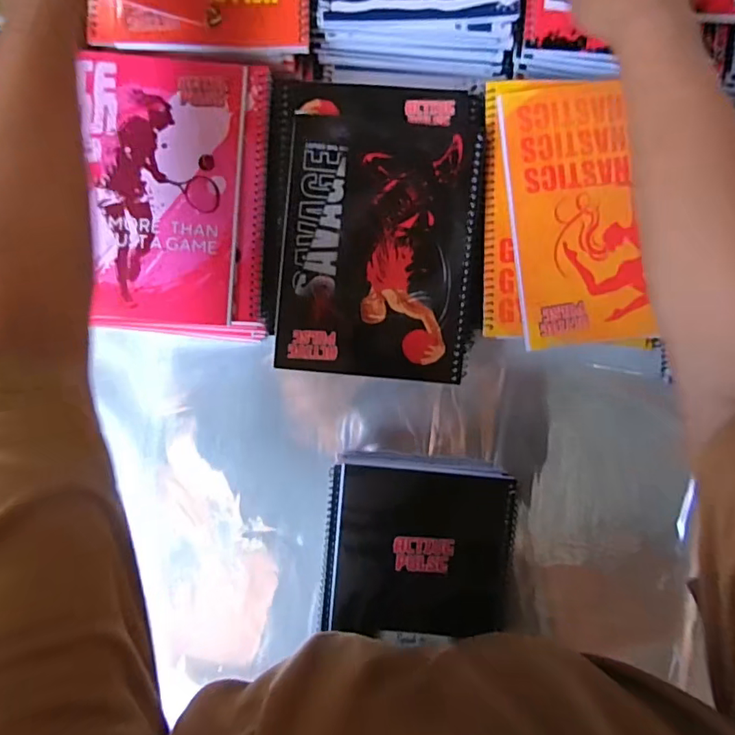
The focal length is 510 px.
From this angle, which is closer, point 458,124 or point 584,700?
point 584,700

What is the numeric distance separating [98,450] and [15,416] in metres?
0.04

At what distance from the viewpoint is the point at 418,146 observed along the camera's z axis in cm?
39.3

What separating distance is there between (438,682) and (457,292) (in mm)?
261

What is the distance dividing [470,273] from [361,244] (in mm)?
87

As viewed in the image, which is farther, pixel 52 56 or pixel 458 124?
pixel 458 124

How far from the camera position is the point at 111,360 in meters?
0.46

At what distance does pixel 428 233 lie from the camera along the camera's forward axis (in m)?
0.40

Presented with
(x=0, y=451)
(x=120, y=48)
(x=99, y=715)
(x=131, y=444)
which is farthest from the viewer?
(x=131, y=444)

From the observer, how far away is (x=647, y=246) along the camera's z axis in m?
0.30

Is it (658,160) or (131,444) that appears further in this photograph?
(131,444)

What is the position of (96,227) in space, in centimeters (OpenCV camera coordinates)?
(-20.5, -10.6, 38.9)

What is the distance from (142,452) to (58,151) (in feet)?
0.89

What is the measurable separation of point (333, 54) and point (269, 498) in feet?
1.28

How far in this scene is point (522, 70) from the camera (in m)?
0.43

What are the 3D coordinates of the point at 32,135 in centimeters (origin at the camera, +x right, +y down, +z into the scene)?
(-17.4, -12.1, 26.7)

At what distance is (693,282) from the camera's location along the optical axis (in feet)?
0.90

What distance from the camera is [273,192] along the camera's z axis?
39.9 centimetres

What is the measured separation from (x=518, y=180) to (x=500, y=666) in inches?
13.10

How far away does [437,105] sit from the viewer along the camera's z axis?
39.6 centimetres

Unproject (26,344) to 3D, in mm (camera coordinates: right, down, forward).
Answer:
(-161, -11, 243)

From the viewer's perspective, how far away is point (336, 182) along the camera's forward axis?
0.39m

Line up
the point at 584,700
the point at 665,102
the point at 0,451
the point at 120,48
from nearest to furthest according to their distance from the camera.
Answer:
the point at 0,451 → the point at 584,700 → the point at 665,102 → the point at 120,48
